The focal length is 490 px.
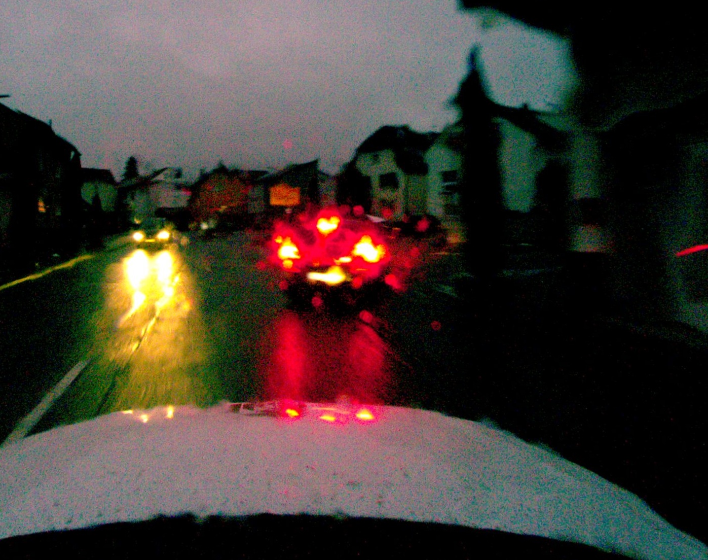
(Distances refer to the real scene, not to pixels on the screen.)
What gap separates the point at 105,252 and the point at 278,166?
13593mm

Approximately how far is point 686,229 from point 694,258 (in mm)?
317

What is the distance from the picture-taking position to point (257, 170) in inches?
1219

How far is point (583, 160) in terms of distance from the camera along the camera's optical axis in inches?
285

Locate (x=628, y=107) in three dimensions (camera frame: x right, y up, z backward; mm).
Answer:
(3227, 2091, -6504)

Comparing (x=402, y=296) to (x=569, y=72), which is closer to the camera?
(x=569, y=72)

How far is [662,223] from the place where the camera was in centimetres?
631

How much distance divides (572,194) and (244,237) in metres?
31.6

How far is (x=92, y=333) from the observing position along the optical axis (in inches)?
248

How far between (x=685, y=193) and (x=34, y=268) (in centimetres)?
1520

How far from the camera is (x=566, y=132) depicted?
24.3 ft

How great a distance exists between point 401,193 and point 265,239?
75.2 ft

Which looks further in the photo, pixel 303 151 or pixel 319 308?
pixel 303 151

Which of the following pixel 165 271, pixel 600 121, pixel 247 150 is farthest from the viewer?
pixel 247 150

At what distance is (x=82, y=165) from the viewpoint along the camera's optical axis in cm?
1801

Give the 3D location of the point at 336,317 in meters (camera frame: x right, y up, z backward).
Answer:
(-0.36, -0.56, -7.92)

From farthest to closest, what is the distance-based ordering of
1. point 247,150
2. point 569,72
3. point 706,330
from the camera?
1. point 247,150
2. point 569,72
3. point 706,330

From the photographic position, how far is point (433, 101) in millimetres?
9355

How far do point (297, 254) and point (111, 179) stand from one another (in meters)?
49.7

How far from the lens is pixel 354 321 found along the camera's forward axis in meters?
7.35

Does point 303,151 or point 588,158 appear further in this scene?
point 303,151

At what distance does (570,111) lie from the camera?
24.0 ft

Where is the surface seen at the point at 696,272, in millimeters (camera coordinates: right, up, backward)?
(3521, 135, -6079)
